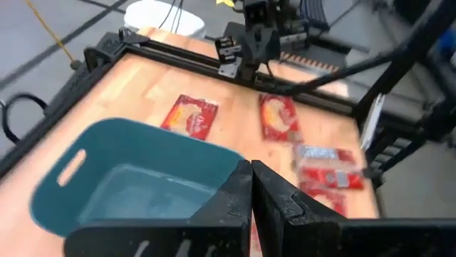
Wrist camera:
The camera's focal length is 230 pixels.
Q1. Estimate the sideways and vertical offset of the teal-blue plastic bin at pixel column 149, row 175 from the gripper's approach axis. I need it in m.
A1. 0.168 left; 0.181 down

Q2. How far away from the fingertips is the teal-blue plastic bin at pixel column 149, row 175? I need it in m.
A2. 0.388

